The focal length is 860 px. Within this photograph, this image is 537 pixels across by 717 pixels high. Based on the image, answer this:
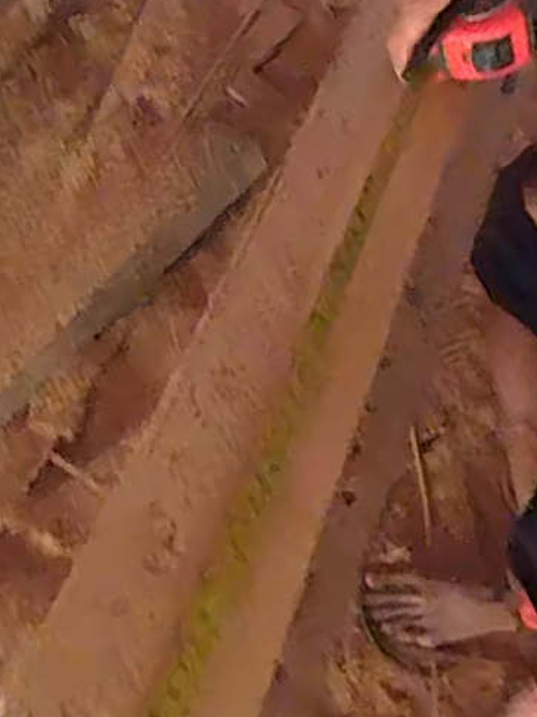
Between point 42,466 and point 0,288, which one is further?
point 0,288

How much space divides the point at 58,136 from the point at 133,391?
486mm

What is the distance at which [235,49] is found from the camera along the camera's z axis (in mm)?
1498

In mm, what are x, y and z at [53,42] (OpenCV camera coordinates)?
(-374, -551, 1450)

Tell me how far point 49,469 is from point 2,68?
68.5 cm

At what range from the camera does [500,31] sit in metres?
0.43

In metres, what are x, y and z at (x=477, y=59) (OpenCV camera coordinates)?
(0.109, -0.157, 0.439)

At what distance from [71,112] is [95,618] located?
3.736 feet

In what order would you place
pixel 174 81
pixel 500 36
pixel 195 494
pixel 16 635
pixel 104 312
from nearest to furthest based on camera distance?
pixel 500 36 < pixel 195 494 < pixel 16 635 < pixel 104 312 < pixel 174 81

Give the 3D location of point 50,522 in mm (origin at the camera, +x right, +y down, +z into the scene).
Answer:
(-279, 208, 1115)

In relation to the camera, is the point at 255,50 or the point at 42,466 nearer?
the point at 42,466

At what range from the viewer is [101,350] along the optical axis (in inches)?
46.87

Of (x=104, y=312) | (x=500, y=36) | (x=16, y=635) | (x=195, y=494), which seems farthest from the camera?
(x=104, y=312)

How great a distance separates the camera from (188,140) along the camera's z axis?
4.338 ft

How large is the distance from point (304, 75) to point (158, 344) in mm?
621

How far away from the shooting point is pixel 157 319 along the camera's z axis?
121.3cm

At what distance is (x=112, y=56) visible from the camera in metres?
1.54

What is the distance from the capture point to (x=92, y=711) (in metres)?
0.43

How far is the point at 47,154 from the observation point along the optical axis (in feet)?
4.49

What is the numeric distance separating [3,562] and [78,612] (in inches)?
26.54

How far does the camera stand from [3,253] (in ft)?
4.29

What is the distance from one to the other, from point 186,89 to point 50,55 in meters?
0.24

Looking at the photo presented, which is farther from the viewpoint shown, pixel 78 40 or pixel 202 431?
pixel 78 40
